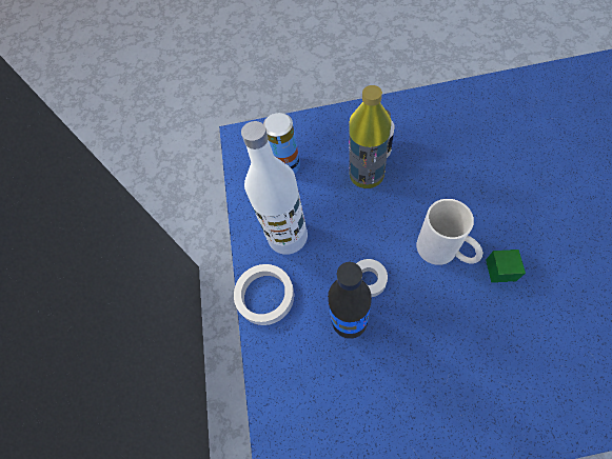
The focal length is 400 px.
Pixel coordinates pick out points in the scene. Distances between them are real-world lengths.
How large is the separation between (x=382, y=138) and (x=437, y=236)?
0.183m

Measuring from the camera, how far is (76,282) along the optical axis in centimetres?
76.3

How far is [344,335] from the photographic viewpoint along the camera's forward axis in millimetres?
645

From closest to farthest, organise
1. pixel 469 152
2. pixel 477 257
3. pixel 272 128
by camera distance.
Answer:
pixel 477 257, pixel 272 128, pixel 469 152

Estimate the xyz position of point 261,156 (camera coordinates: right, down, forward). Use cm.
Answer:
(-5.6, -9.4, 51.1)

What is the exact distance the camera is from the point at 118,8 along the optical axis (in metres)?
2.336

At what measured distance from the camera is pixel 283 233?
661 mm

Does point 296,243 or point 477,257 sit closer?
point 477,257

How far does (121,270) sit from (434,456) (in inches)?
29.57

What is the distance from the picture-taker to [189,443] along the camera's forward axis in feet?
3.722

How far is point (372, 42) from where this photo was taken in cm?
201.8

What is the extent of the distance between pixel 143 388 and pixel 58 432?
30.2 centimetres

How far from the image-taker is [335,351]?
657 millimetres

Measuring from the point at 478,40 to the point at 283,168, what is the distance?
1861 millimetres

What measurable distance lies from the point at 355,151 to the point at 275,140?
14.3cm

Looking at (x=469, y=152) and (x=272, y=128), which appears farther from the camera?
(x=469, y=152)

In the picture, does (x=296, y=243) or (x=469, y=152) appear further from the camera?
(x=469, y=152)

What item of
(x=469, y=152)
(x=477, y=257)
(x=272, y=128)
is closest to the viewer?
(x=477, y=257)

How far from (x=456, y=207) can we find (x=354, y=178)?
20.8cm

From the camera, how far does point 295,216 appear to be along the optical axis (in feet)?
2.091

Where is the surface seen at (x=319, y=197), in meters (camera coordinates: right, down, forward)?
(0.027, -0.064, 0.787)

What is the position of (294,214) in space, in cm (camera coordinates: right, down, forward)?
(-1.8, -2.4, 62.9)

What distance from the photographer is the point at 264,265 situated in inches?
27.89
